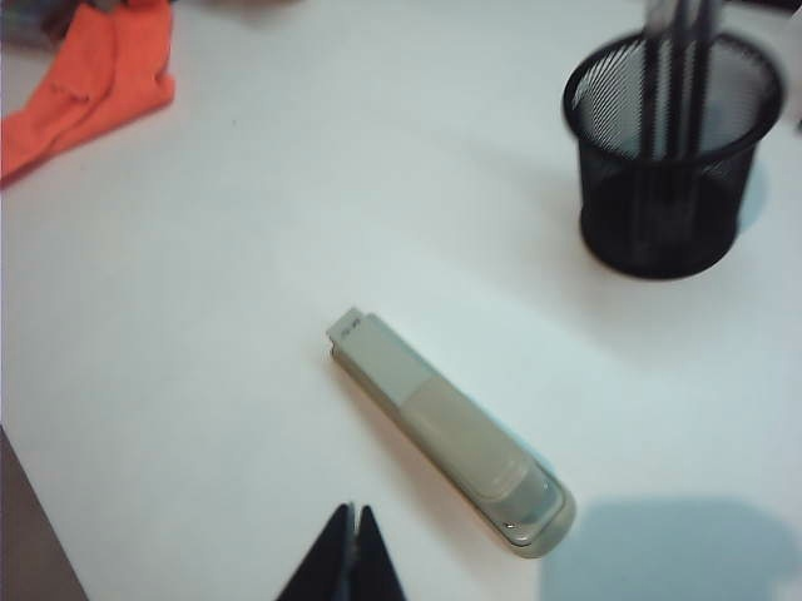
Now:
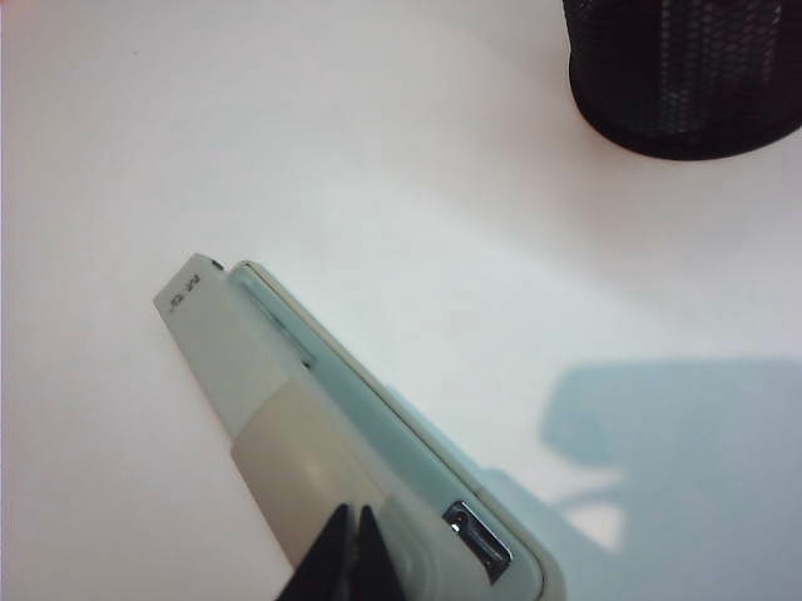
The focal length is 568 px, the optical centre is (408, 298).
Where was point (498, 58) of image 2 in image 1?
[537, 206]
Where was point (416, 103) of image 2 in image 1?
[485, 227]
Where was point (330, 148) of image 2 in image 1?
[427, 248]
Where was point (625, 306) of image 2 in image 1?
[611, 355]
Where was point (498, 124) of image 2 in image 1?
[537, 246]
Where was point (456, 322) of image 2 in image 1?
[512, 359]
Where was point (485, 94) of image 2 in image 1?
[529, 227]
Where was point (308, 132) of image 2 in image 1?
[412, 236]
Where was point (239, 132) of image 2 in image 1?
[362, 231]
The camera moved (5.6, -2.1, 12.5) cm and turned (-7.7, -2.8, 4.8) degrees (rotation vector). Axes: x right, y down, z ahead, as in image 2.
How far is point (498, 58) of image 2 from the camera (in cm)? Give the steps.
Match in image 1: (537, 206)
Lens distortion: small
With the camera's turn undone = (537, 206) rotated by (7.7, 2.8, -4.8) degrees = (560, 111)
Disparity in x = 560 − 498 = 62 px
Pixels from centre = 560 − 408 = 152 px
Depth = (focal length × move right − pixels from centre × move ahead) / disparity = (568 × 5.6 − 152 × 12.5) / 62 = (3180.8 − 1900) / 62 = 1280.8 / 62 = 20.7 cm
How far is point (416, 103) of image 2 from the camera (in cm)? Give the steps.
Match in image 1: (485, 227)
Lens distortion: small
With the camera's turn undone = (485, 227) rotated by (7.7, 2.8, -4.8) degrees = (506, 139)
Disparity in x = 506 − 416 = 90 px
Pixels from centre = 506 − 408 = 98 px
Depth = (focal length × move right − pixels from centre × move ahead) / disparity = (568 × 5.6 − 98 × 12.5) / 90 = (3180.8 − 1225) / 90 = 1955.8 / 90 = 21.7 cm
